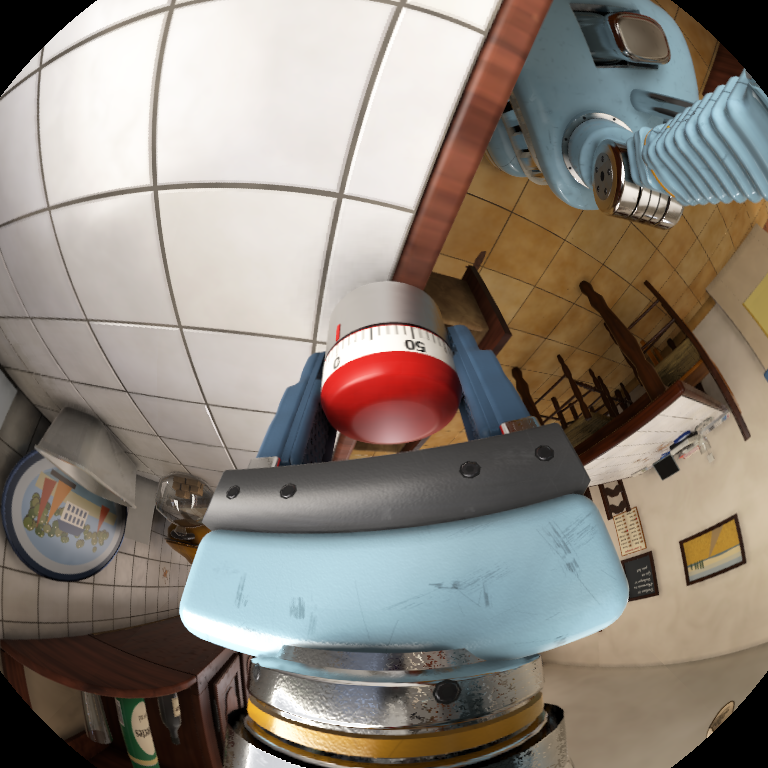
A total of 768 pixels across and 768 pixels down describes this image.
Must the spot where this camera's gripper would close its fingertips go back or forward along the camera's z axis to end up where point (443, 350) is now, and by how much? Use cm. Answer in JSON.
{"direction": "back", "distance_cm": 3.9}

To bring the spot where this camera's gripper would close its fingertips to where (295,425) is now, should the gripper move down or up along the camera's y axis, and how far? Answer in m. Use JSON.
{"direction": "down", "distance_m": 0.027}

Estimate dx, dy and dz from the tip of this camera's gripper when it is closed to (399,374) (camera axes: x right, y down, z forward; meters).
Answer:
(0.002, 0.009, -0.053)

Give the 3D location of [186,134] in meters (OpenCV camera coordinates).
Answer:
(-0.097, -0.122, 0.079)

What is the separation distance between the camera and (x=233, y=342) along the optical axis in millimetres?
197

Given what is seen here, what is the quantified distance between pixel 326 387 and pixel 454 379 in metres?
0.05

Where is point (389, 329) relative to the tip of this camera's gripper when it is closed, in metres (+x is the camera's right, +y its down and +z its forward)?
(-0.001, -0.009, -0.044)

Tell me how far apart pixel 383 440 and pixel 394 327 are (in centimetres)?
5.3

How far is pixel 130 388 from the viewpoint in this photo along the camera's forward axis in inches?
8.97

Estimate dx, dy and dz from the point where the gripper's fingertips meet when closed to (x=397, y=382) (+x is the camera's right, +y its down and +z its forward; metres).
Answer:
(0.001, 0.012, -0.051)

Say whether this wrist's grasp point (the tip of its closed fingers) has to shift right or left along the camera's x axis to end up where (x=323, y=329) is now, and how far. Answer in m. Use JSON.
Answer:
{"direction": "left", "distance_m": 0.046}

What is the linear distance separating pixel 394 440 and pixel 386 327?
5.3 centimetres

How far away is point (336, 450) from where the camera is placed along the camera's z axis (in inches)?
14.07

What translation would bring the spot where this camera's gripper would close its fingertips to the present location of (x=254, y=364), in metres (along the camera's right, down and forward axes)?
(-0.109, -0.004, 0.065)

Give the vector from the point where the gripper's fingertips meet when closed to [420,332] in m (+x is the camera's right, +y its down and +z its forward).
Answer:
(0.011, -0.008, -0.041)

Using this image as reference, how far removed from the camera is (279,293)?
0.17 meters

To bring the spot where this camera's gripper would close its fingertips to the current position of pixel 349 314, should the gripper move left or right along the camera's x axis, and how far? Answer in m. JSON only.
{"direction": "left", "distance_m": 0.019}

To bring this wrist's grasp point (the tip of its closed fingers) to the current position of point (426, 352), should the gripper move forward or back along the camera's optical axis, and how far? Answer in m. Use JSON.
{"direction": "back", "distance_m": 0.048}

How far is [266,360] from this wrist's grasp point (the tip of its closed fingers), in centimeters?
11.5

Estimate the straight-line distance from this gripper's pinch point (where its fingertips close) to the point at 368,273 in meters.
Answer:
0.06
